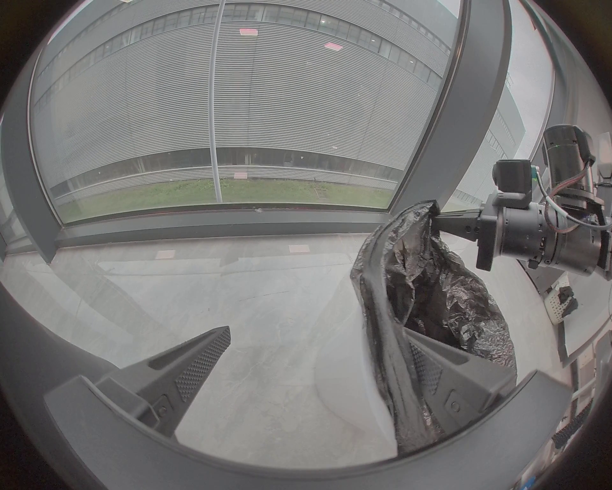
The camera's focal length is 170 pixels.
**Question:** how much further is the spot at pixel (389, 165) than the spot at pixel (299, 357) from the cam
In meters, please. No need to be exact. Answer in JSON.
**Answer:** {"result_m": 0.22}

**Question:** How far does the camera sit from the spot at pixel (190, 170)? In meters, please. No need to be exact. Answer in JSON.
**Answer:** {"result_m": 0.36}

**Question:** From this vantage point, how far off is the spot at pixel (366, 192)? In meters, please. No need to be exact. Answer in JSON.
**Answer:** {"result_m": 0.55}

